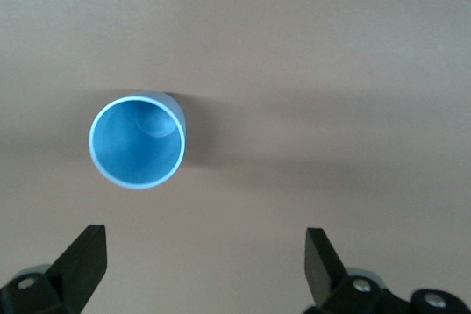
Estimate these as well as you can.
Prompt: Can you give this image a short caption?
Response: Blue cup below an open gripper

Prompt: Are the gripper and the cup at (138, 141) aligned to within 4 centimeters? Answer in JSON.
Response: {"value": false}

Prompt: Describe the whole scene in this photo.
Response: A blue cup stands on a plain greyish-beige surface, seen from above so that its open top faces the camera. Soft shadows spread across the surface beside it. The two black fingers of a gripper reach in from the bottom corners.

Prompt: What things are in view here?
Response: A blue cup, two black gripper fingers and a plain pale surface are in view.

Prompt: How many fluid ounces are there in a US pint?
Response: There are 16 US fluid ounces in a US pint.

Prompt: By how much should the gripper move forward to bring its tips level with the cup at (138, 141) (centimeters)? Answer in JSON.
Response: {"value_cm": 20.0}

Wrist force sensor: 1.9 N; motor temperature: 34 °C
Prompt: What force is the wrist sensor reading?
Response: 1.9 N

